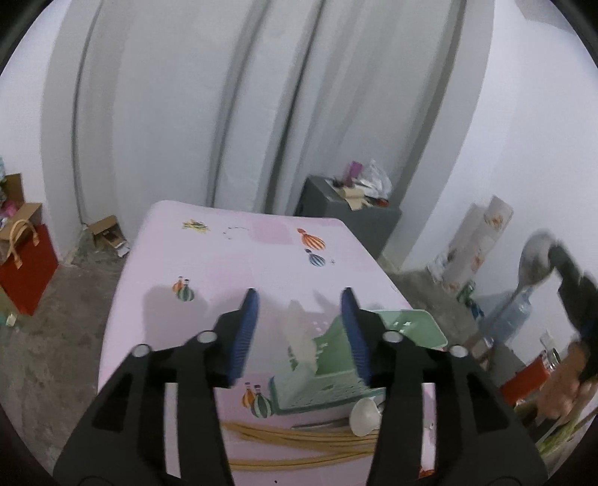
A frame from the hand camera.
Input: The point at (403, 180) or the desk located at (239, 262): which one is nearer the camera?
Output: The desk located at (239, 262)
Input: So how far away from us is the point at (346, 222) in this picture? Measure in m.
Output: 1.198 meters
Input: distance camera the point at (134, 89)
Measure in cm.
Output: 60.1 centimeters
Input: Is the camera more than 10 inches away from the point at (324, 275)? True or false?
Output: True
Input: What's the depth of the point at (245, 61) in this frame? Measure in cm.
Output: 71.6 centimeters
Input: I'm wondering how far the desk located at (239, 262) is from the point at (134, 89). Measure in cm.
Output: 87.1 centimeters
